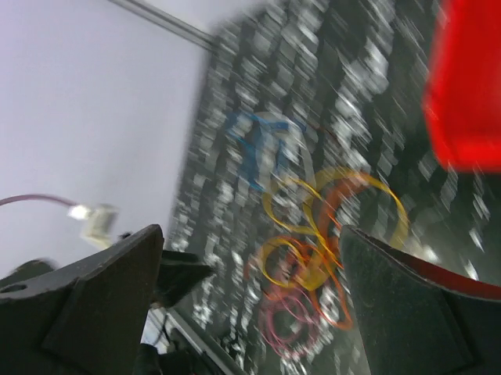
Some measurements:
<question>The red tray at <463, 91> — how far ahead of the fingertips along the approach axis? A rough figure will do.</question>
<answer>approx. 19cm</answer>
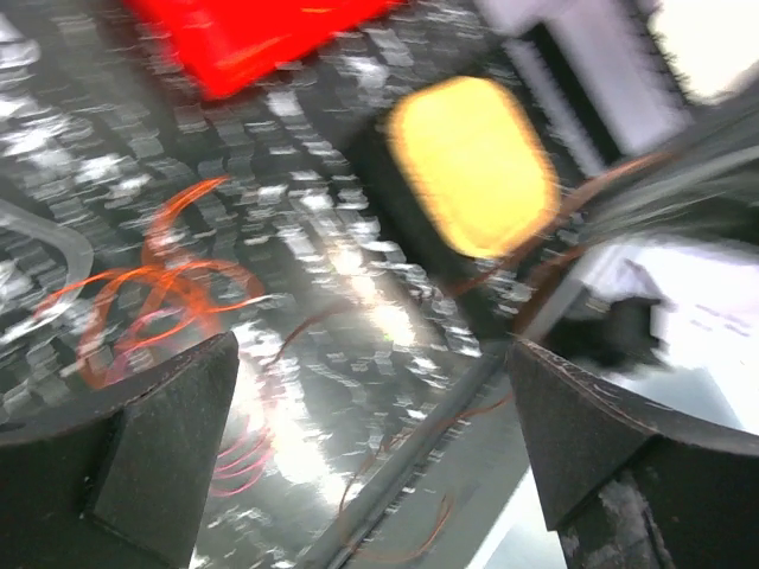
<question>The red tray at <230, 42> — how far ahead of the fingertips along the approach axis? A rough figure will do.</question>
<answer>approx. 39cm</answer>
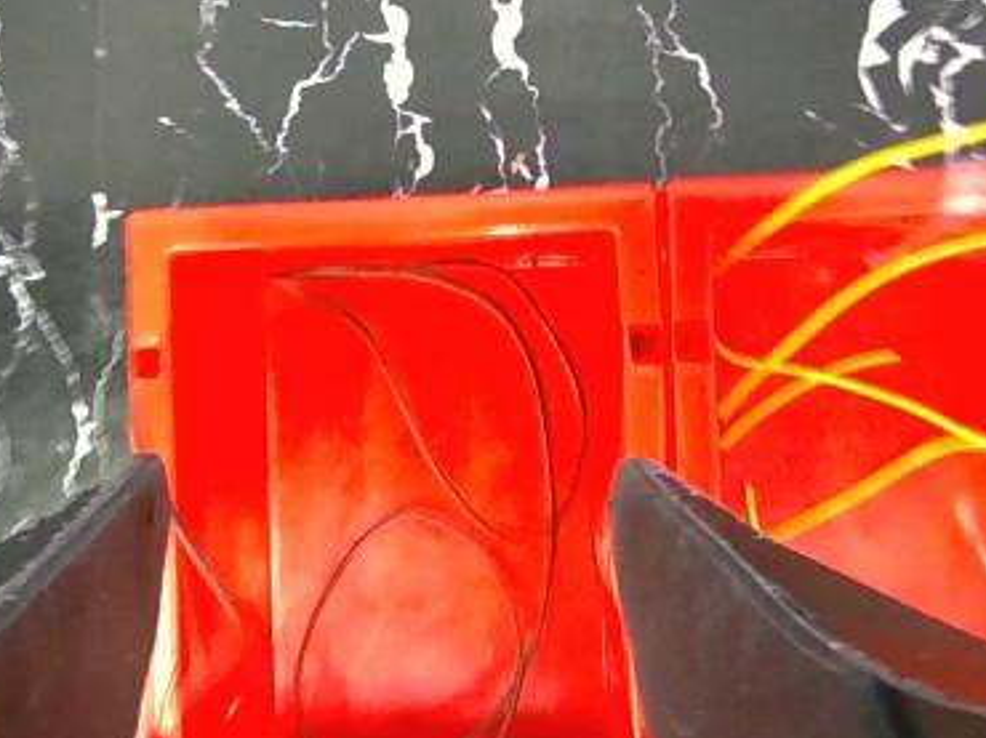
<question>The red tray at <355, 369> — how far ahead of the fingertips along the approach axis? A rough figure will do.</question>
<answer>approx. 11cm</answer>
